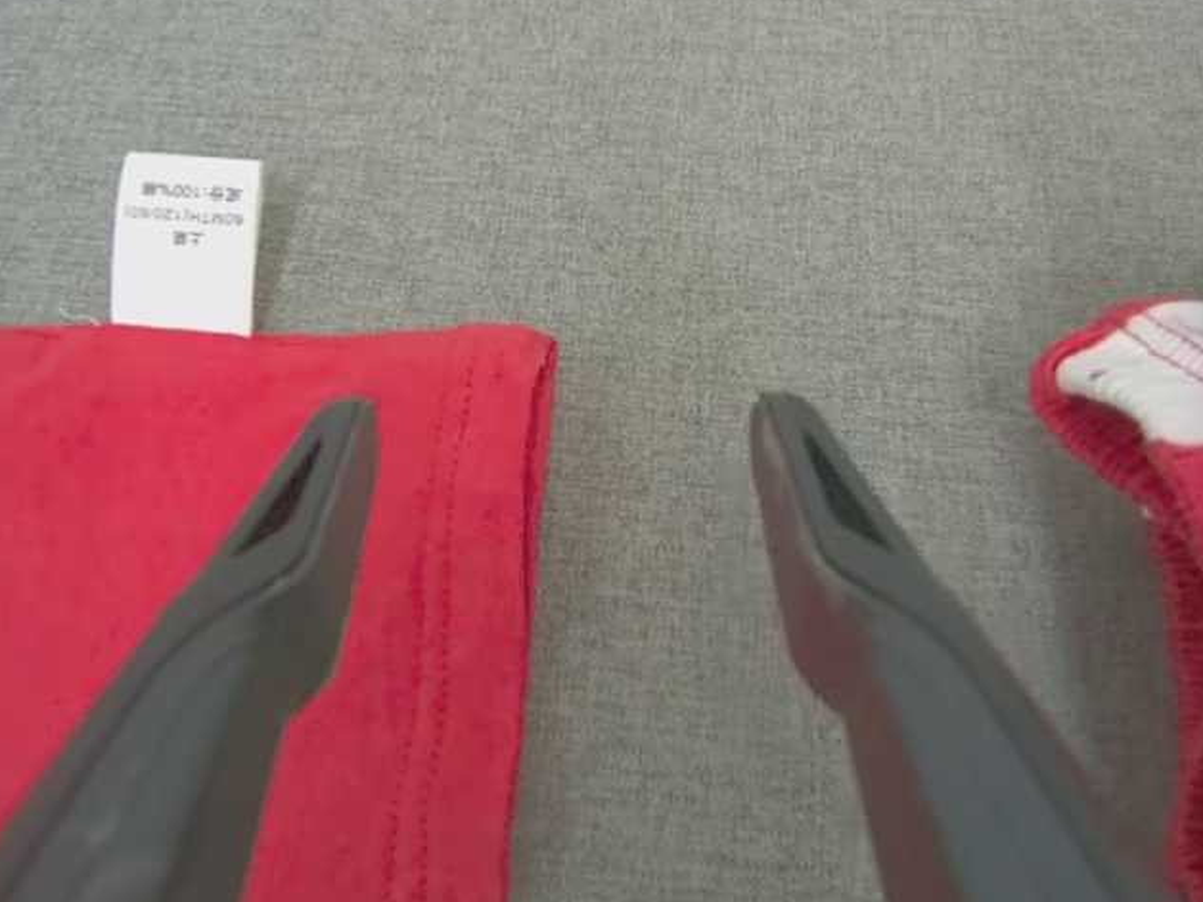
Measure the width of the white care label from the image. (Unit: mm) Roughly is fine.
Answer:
~25 mm.
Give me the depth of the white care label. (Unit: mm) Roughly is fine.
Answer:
~168 mm.
